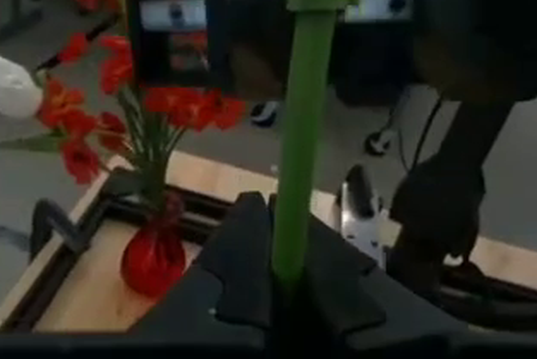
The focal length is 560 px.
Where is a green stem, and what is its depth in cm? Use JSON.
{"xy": [314, 28], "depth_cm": 7.2}
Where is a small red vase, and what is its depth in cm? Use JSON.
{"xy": [155, 258], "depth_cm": 56.1}
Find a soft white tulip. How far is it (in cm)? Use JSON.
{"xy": [12, 95], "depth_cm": 36.1}
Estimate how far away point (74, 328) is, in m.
0.52
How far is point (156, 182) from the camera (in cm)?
49.3
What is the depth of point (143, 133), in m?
0.44
